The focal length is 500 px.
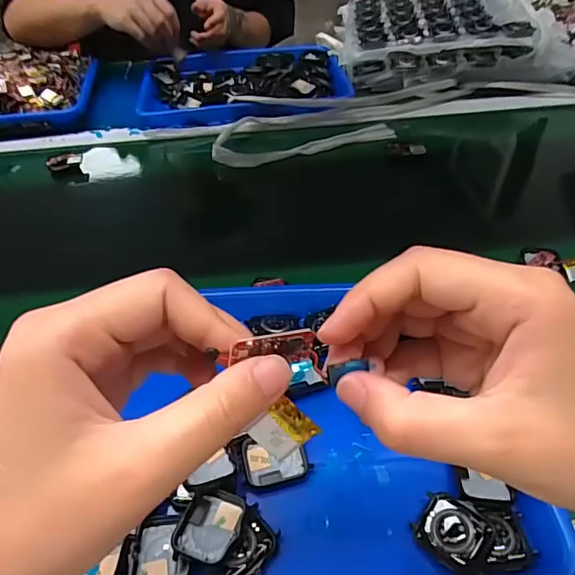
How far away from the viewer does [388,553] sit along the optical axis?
30.2 centimetres

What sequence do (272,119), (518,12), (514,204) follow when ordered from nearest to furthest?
(272,119) < (518,12) < (514,204)

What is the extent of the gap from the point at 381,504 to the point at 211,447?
0.710ft

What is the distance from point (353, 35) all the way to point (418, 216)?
1.30 meters

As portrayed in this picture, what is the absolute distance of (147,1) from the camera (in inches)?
30.23

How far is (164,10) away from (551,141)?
4.434 ft

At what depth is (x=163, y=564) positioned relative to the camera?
11.69 inches

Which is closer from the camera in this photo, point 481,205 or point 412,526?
point 412,526

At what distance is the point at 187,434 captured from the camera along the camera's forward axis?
13.6 cm

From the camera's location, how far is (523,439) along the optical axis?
0.496ft

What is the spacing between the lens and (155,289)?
0.15 meters

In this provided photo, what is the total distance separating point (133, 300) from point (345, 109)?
633mm

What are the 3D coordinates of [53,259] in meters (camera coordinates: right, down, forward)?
(-0.828, -0.097, 1.750)

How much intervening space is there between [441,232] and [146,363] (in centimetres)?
197.0

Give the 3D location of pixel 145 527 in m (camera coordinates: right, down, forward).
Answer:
(-0.088, 0.149, 0.307)

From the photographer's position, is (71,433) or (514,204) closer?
(71,433)

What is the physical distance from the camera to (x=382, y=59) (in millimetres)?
770

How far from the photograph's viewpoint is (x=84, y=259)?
1.82 metres

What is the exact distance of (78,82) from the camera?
0.79 meters

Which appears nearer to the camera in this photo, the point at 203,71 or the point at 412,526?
the point at 412,526

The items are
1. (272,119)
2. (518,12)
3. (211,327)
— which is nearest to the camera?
(211,327)

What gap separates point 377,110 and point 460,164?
1.28m

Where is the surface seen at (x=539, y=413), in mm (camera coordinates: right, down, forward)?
(78, 39, 152)
